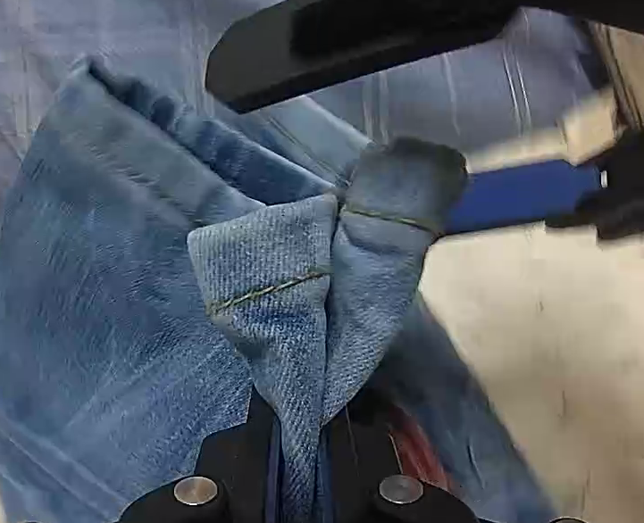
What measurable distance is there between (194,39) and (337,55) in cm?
41.2

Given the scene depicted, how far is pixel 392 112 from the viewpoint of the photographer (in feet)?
1.642

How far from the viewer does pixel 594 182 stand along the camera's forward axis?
0.134m

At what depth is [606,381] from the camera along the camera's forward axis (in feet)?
0.952

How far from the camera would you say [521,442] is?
0.257 meters

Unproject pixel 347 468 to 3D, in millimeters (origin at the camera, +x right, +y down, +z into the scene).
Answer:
(5, 36, 93)

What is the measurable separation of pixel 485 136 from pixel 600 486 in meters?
0.377

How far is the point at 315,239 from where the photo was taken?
0.383 ft

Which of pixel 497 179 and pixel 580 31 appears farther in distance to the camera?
pixel 580 31

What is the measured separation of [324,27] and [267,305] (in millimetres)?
58

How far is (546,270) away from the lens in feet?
1.271

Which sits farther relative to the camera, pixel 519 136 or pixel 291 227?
pixel 519 136

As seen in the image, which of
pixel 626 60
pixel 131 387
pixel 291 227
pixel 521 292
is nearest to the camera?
pixel 291 227

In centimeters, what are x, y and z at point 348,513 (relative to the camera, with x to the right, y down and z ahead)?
(0.5, 4.0, 8.2)

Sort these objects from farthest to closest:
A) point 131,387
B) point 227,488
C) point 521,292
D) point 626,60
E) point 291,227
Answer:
point 626,60, point 521,292, point 131,387, point 291,227, point 227,488

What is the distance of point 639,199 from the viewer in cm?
12.7

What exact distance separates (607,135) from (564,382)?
31.4 cm

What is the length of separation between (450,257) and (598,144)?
0.232 metres

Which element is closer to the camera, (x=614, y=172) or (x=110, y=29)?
(x=614, y=172)

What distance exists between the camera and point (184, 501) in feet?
0.259

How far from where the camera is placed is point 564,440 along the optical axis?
10.15 inches

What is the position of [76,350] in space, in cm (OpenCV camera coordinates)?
(-7.0, 2.6, 14.7)

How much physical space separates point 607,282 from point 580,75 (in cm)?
28.6
